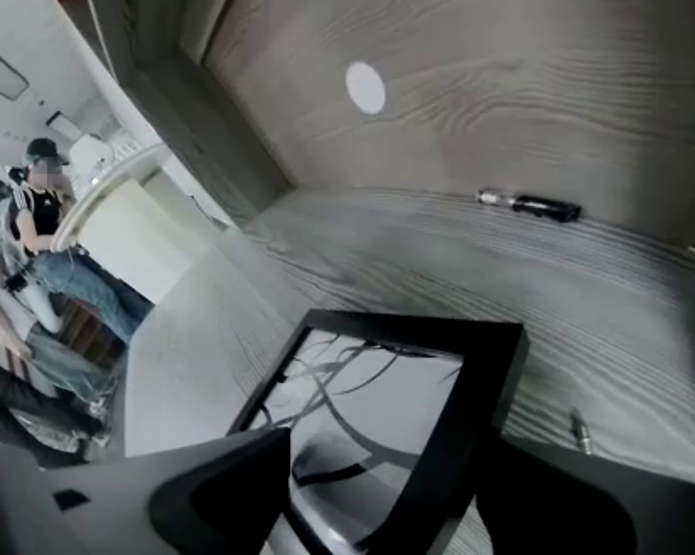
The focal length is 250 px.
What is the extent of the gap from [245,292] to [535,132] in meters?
0.316

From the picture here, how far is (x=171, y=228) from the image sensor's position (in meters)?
0.898

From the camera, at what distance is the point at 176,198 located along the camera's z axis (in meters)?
1.292

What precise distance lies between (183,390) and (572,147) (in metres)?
0.392

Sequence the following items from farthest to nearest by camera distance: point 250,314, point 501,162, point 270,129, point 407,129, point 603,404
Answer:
point 270,129 > point 250,314 > point 407,129 > point 501,162 > point 603,404

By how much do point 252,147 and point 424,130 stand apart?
362 millimetres

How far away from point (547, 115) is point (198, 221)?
1.613 meters

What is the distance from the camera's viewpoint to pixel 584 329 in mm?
96

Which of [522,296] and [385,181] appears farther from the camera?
[385,181]

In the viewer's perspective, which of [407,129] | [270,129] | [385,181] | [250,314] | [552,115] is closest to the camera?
[552,115]

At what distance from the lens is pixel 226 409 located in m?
0.185

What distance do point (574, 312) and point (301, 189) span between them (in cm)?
45.6

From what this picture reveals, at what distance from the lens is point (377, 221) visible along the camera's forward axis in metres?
0.262

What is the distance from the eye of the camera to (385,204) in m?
0.280

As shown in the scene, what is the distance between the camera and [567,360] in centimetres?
9.2

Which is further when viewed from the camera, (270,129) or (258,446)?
(270,129)

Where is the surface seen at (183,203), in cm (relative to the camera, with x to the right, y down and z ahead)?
(-92.0, -43.1, 133.1)

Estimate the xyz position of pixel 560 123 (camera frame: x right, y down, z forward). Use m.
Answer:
(0.125, -0.101, 0.115)

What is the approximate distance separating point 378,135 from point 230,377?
0.271 metres

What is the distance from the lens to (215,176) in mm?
436

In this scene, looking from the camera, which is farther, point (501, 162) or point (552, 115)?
point (501, 162)

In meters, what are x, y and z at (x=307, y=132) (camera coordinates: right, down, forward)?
(-0.057, -0.198, 0.335)

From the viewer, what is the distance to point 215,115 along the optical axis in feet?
1.308
